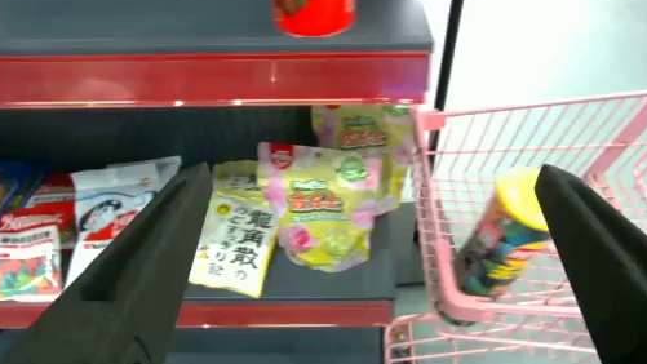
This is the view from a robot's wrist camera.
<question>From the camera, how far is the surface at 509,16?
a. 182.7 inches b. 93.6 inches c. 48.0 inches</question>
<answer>b</answer>
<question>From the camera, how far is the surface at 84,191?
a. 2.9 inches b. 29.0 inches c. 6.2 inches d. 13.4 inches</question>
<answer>b</answer>
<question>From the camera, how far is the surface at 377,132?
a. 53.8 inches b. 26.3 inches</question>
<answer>b</answer>
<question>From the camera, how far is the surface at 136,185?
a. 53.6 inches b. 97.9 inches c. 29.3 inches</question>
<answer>c</answer>
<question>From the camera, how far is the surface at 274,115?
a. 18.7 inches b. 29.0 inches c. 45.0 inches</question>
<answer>b</answer>
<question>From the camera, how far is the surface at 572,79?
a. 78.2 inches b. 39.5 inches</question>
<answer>a</answer>
